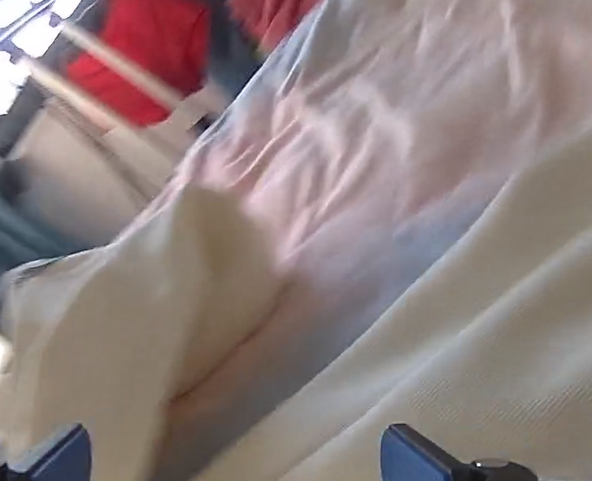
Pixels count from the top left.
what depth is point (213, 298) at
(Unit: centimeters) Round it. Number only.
32
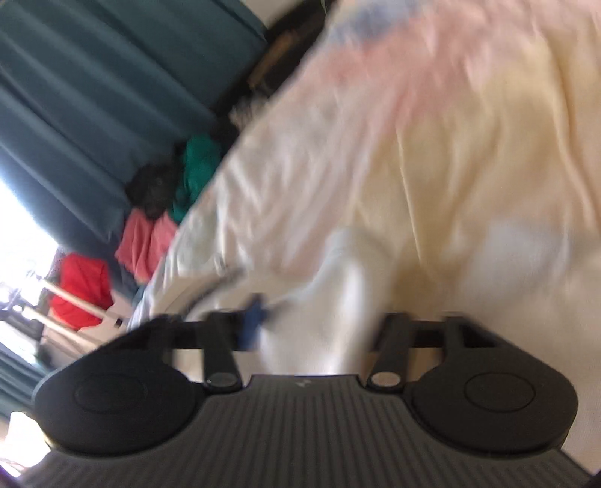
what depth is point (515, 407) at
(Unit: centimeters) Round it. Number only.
4
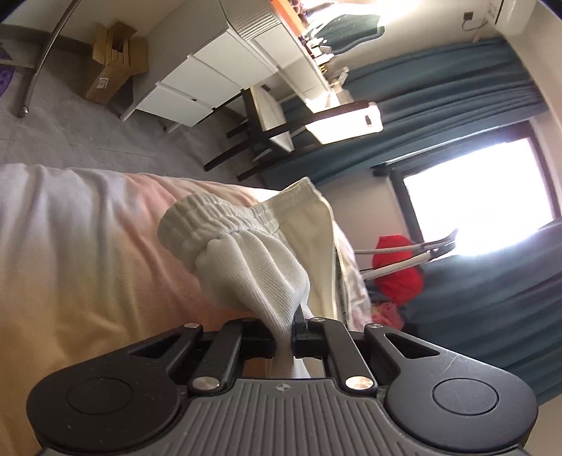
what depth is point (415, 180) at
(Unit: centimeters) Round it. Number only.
169
